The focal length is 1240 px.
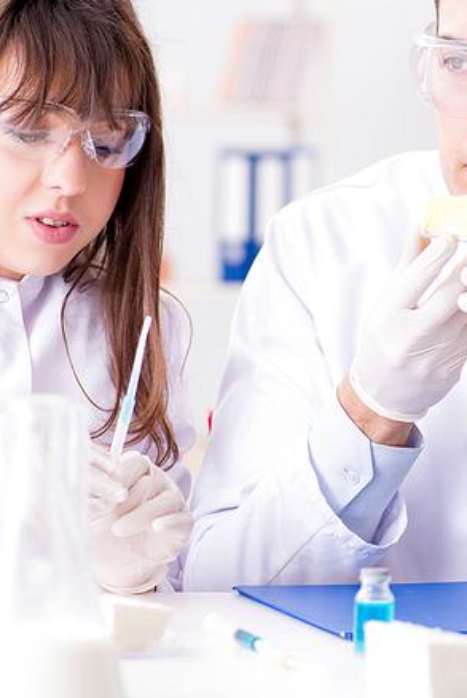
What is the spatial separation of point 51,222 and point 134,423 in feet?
1.05

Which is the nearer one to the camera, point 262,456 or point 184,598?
point 184,598

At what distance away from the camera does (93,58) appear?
1682 mm

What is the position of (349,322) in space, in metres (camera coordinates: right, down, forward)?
(0.18, -0.04, 1.88)

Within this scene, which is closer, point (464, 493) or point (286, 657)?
point (286, 657)

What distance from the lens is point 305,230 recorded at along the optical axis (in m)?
1.96

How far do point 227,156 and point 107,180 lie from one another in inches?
85.3

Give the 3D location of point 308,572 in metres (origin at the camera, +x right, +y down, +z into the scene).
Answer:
(0.10, 0.28, 1.59)

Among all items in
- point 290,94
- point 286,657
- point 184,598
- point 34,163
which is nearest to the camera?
point 286,657

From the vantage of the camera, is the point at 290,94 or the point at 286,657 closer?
the point at 286,657

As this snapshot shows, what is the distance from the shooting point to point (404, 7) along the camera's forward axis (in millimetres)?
4405

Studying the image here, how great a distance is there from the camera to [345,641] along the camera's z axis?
118cm

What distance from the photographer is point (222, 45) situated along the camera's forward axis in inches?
172

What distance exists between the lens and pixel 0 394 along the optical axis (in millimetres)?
1771

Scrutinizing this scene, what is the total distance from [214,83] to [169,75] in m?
0.43

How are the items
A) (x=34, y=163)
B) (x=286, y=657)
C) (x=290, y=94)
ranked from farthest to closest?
(x=290, y=94) > (x=34, y=163) > (x=286, y=657)

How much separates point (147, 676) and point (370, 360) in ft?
2.03

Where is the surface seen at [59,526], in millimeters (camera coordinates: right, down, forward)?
(-114, 116, 828)

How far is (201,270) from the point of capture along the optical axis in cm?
440

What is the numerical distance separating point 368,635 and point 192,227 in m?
3.51

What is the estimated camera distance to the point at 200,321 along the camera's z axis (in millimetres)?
4376

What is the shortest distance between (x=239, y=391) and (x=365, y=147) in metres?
2.83

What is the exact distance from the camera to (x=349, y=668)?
3.53ft
